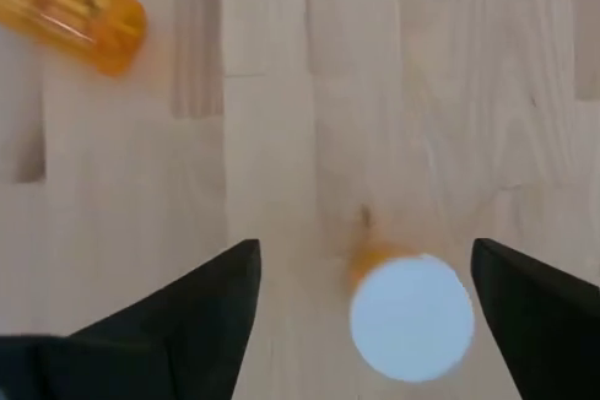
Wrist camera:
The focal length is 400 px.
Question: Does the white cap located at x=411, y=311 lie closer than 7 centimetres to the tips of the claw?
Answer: Yes.

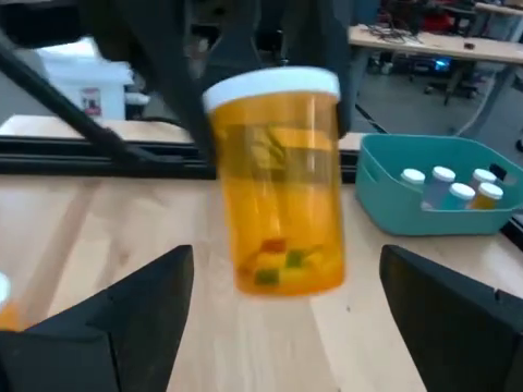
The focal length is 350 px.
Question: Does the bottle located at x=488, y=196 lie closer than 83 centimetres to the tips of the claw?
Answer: Yes.

